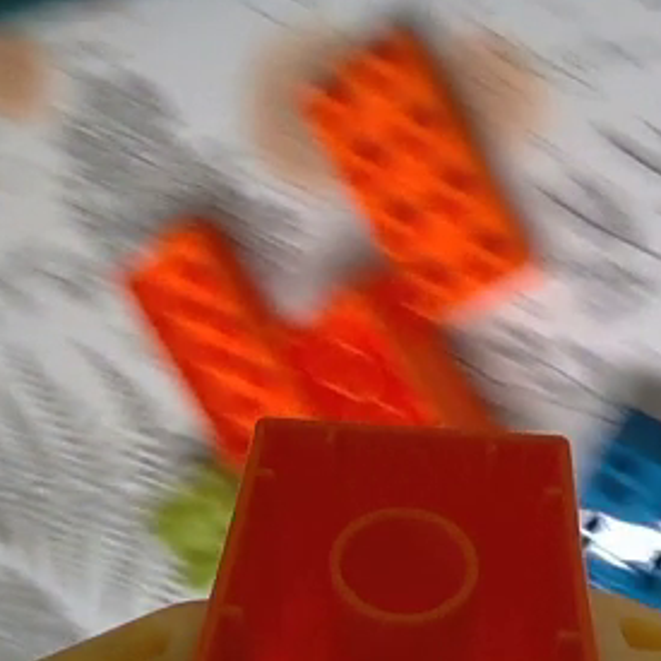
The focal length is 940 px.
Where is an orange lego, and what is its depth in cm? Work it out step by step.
Position in the image: (388, 121)
Edges: (352, 57), (484, 289)
Size in pixels = √((484 − 352)² + (289 − 57)²) = 267 px
Actual size ≈ 6.0 cm
Distance from the camera = focal length × actual size / size in pixels = 940 × 6.0 / 267 = 21.1 cm
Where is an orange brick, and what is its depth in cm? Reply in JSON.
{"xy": [378, 364], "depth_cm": 21.8}
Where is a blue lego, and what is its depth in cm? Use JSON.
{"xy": [654, 489], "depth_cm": 19.6}
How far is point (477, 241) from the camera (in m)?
0.210
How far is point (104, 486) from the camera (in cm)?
30.4
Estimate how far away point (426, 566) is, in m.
0.076
